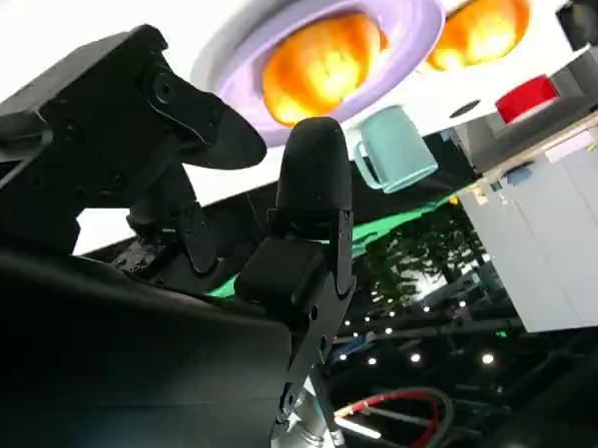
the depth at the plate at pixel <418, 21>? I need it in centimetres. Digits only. 30.4
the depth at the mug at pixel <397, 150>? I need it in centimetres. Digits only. 49.7
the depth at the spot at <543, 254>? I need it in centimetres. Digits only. 235.6
